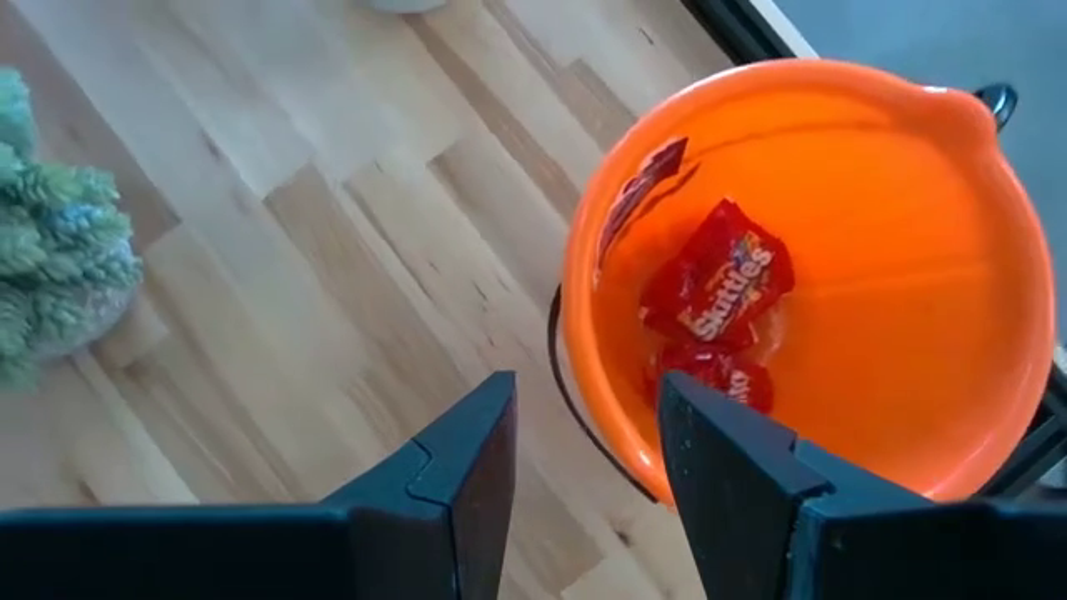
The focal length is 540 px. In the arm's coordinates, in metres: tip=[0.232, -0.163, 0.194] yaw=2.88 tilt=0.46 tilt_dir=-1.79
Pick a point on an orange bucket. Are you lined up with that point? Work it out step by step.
Orange bucket: at (867, 250)
Spot straight below the gripper: (580, 376)
Error right in the picture ≈ 0.135 m
Error up in the picture ≈ 0.055 m
Picture right, in the arm's axes = (cos(yaw), sin(yaw)) = (cos(2.88), sin(2.88)) = (-0.966, 0.259)
Picture up, in the arm's axes = (-sin(yaw), cos(yaw)) = (-0.259, -0.966)
Move = error right · picture right + error up · picture up = 0.135 · (-0.966, 0.259) + 0.055 · (-0.259, -0.966) = (-0.145, -0.018) m
New position = tip + move = (0.232, -0.163) + (-0.145, -0.018) = (0.087, -0.181) m
Length of the move = √((-0.145)² + (-0.018)²) = 0.146 m
Lined up (within 0.02 m)? 0.146 ≥ 0.02, so no
